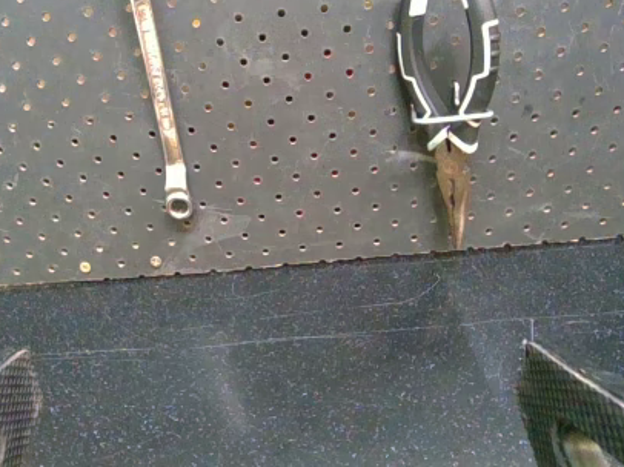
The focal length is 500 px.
Is the pliers at (448,112) still farther away than 33 centimeters along the line the tool tip is pointing? -> no
how far forward along the approach axis is the wrench relative to the finger tips
Roughly is fine. Tell me briefly. -> Around 21 centimeters forward.
What's the horizontal offset of the pliers at (448,112) from the tool tip in this view? Roughly is fine. Tell me briefly. -> It's 10 centimeters to the right.
The wrench: left or right of the hand? Tell me briefly. -> Left, no doubt.
